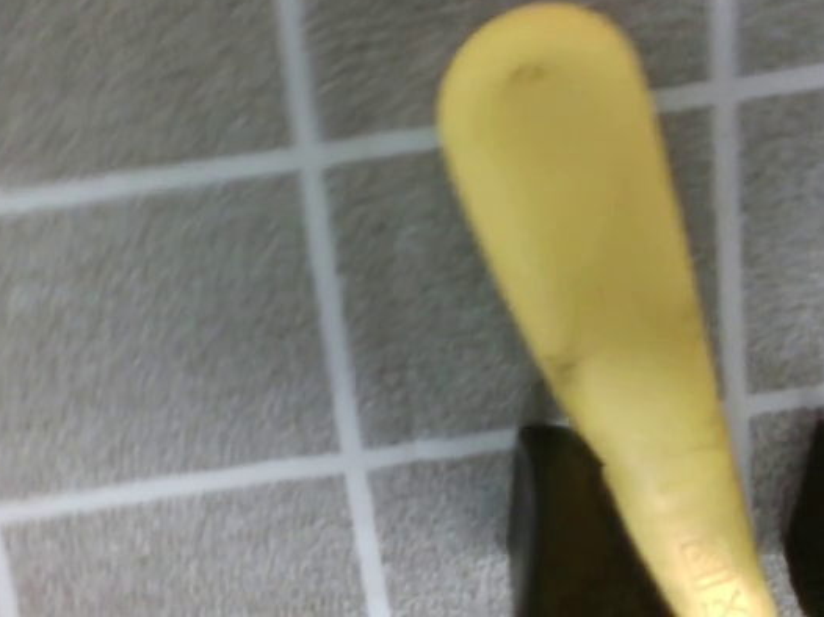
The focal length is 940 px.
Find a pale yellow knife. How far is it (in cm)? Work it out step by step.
Position in the image: (589, 259)
Edges: (526, 343), (699, 298)
Apparent span = √((699 - 526)² + (343 - 298)²) = 179 px
True span ≈ 2.1 cm
Distance from the camera = focal length · true span / apparent span = 940 · 2.1 / 179 = 11.0 cm
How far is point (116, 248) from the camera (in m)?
0.125
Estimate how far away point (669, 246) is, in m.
0.111
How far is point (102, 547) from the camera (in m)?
0.134
